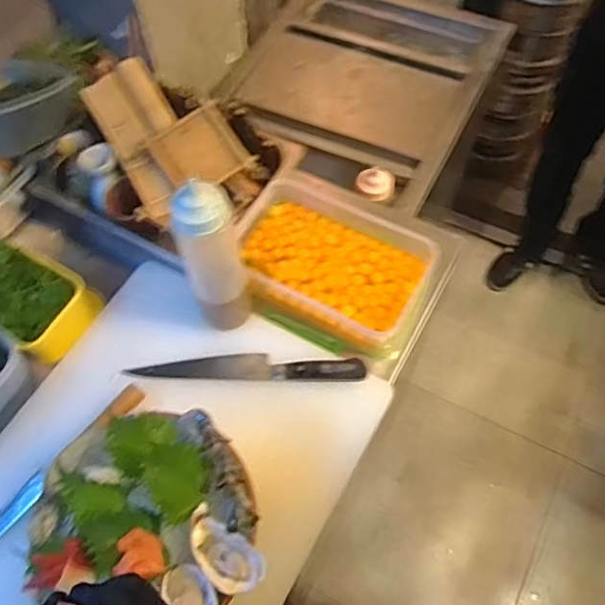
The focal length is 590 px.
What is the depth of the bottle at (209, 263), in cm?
68.3
